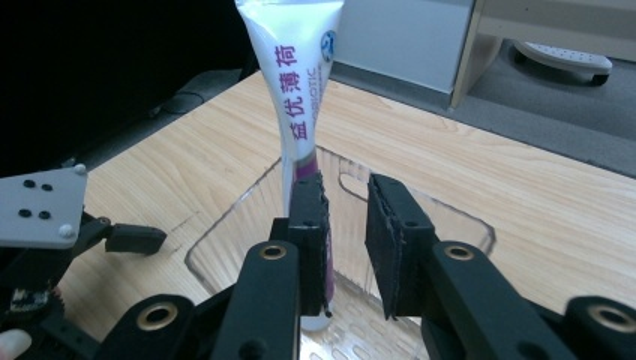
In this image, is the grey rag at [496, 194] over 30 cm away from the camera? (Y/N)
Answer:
I don't see a grey rag.
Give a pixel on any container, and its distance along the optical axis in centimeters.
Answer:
[240, 225], 17.2 cm
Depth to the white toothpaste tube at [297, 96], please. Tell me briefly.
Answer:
The camera is 13.5 cm from the white toothpaste tube at [297, 96].
